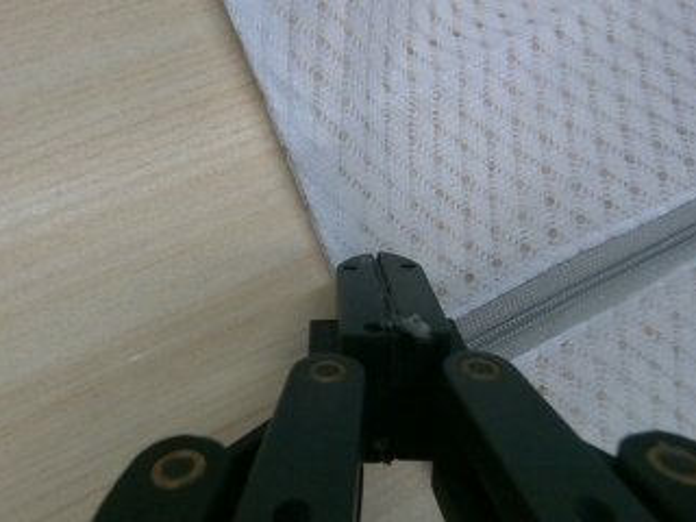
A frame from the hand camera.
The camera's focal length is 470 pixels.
For my depth test, please say which of pixel (327,183) and pixel (418,414) is the farther object.
pixel (327,183)
Quick one: depth of pixel (225,125) in cm?
11.1 cm
Distance between pixel (16,231) and pixel (327,183) please
Report lengths in cm.
7.0 cm
Checking: how far is pixel (233,57) from my camera right now in cm?
11.3 cm
Please compute the straight-line distance between pixel (16,227) and pixel (225,125). Report lengths in cm.
5.0 cm
